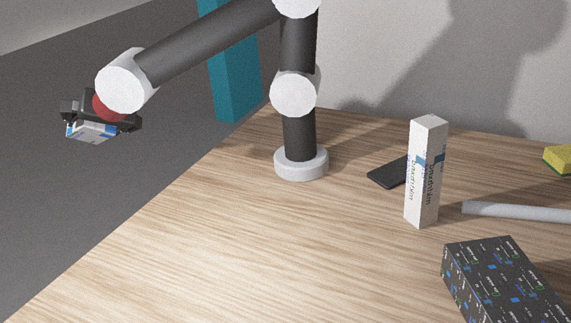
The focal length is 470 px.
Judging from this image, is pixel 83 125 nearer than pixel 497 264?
No

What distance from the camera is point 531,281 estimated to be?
2.028ft

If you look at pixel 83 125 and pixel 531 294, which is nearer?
pixel 531 294

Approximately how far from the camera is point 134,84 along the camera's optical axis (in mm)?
795

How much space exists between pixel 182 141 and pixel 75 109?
5.869 feet

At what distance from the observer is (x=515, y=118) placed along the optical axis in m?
1.18

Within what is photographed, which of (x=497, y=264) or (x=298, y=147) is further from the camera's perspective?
(x=298, y=147)

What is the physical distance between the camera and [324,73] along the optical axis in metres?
1.38

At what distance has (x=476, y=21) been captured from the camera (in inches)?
43.78

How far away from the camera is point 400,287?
0.71 metres

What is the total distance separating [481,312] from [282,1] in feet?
1.82

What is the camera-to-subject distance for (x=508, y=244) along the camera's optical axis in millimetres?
679

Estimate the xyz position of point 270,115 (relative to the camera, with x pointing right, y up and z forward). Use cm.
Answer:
(-4.0, 12.1, 123.4)

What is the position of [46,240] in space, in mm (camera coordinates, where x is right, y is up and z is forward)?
(-1037, -341, 2039)

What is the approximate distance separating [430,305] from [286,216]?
303mm

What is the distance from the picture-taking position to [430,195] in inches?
30.95

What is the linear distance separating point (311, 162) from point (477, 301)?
0.44 m

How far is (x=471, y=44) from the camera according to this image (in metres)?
1.14

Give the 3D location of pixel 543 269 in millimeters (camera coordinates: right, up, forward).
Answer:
(392, -165, 716)

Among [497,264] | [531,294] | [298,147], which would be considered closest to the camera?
[531,294]

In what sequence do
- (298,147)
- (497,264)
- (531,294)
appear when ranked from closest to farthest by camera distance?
(531,294) < (497,264) < (298,147)

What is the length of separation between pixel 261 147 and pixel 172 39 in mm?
367

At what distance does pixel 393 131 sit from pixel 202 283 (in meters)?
0.60
